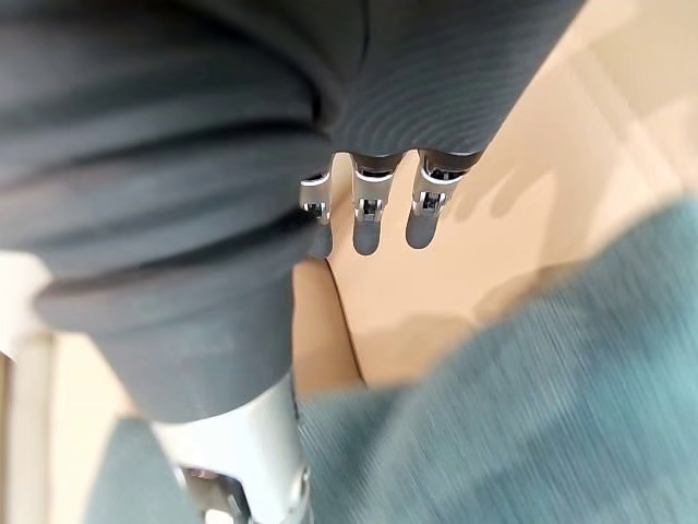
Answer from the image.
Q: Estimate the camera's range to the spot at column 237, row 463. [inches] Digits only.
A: 2.5
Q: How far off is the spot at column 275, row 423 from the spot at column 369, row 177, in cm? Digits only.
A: 9.8
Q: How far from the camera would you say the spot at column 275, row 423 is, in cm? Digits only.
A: 6.6
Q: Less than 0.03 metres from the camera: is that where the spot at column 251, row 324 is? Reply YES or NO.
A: NO
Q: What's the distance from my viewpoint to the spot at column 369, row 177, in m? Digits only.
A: 0.131
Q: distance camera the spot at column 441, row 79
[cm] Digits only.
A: 6.3
